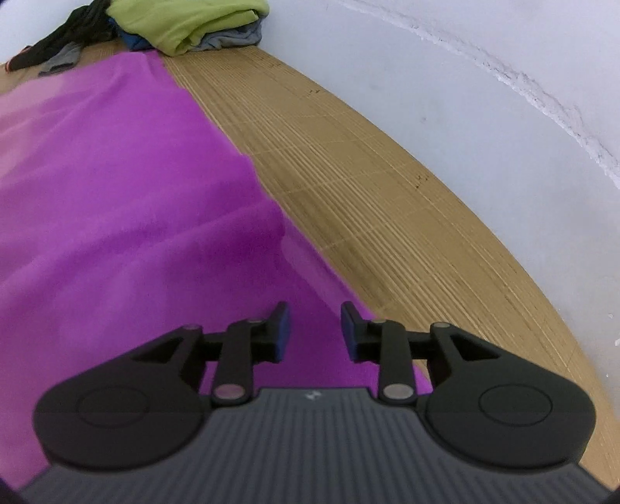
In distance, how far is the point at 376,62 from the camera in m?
0.321

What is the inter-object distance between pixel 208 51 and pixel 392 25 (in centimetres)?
37.5

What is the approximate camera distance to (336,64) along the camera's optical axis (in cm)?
37.7

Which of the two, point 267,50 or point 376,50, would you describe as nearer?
point 376,50

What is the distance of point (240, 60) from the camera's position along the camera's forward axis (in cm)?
43.0

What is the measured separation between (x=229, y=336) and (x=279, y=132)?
240 millimetres

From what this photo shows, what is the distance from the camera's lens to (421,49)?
0.258 meters

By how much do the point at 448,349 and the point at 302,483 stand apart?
0.194ft

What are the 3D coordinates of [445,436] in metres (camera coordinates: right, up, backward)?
(0.027, -0.034, -0.041)

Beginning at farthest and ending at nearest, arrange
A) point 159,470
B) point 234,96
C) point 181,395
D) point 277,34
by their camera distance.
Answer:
point 277,34, point 234,96, point 181,395, point 159,470

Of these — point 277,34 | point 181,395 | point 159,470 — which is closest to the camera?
point 159,470

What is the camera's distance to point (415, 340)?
0.090 m

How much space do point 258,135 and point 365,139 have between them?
0.130 meters

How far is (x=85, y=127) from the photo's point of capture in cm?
21.4

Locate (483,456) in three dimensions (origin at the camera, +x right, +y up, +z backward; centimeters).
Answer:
(3.3, -3.6, -3.4)

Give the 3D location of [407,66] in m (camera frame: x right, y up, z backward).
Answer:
(0.135, 0.236, -0.286)

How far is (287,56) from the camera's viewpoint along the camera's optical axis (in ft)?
1.488

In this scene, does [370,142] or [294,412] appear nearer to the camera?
[294,412]

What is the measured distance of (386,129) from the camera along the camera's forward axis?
0.351 metres

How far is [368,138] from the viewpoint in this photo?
1.049ft

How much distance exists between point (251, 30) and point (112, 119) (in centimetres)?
42.4

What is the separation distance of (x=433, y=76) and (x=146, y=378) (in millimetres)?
371

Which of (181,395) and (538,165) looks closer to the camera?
(181,395)
